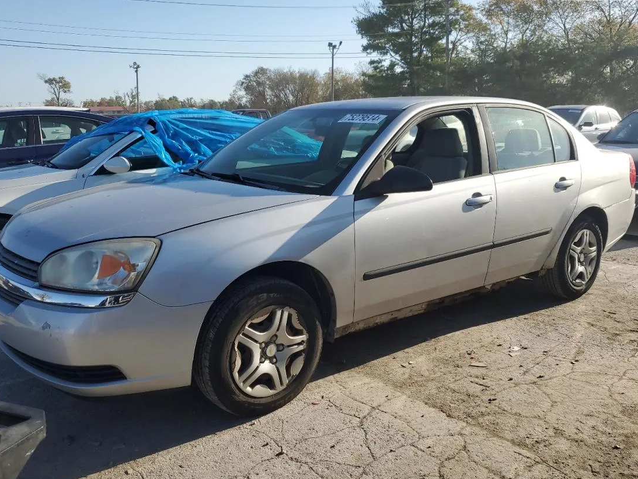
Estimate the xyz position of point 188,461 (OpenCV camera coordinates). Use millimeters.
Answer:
(-614, 1040, 2882)

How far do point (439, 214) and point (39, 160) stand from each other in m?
5.61

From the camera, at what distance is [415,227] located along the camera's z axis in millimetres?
3742

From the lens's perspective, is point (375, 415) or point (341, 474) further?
point (375, 415)

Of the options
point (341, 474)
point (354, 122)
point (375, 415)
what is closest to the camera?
point (341, 474)

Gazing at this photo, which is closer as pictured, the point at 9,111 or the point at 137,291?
the point at 137,291

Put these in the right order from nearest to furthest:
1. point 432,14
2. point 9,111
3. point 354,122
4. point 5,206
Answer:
1. point 354,122
2. point 5,206
3. point 9,111
4. point 432,14

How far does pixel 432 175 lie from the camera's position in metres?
4.13

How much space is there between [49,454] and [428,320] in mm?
2810

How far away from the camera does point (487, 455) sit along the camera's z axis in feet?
9.48

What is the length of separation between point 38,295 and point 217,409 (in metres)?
1.11

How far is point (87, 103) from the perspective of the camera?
247 ft

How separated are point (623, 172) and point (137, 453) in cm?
456

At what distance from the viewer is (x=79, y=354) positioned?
2.75m

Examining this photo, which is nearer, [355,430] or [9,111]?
[355,430]

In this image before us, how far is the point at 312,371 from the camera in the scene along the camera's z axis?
344 centimetres

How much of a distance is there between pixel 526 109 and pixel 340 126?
1629 millimetres

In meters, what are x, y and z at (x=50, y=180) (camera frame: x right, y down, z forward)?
(-2.57, -0.57, 5.93)

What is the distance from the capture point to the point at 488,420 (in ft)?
10.5

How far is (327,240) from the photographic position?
11.0 feet

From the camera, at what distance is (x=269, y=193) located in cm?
354

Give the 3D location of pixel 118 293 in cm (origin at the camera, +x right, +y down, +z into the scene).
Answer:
(-91, 24, 280)

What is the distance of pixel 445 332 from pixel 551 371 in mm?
863
